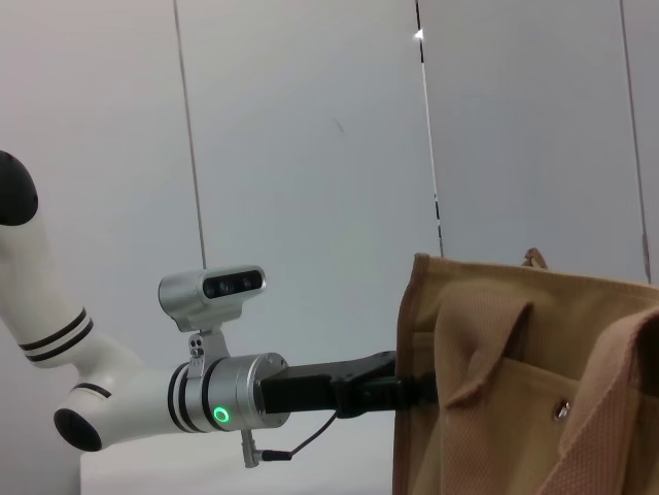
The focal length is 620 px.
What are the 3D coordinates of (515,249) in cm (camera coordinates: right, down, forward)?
(26.5, 0.0, 92.6)

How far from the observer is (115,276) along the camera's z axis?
0.843 meters

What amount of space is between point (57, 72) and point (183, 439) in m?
0.504

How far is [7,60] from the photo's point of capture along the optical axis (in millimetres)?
802

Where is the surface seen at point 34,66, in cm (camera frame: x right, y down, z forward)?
(-39.0, -23.5, 81.3)

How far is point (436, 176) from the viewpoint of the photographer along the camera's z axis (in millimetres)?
1026

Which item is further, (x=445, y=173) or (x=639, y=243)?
(x=445, y=173)

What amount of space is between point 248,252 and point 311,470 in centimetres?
34.6

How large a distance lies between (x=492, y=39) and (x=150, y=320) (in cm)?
62.9

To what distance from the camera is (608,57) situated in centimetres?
76.9

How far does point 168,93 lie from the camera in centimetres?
87.3

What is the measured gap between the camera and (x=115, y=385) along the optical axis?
0.572m

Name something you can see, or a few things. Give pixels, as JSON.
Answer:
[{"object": "bag", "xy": [535, 383]}]

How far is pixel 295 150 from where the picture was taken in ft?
3.063

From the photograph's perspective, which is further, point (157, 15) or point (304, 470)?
point (157, 15)

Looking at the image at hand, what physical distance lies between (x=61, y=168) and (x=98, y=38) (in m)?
0.182

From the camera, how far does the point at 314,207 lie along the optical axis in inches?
37.04

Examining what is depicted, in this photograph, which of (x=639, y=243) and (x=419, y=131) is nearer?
(x=639, y=243)
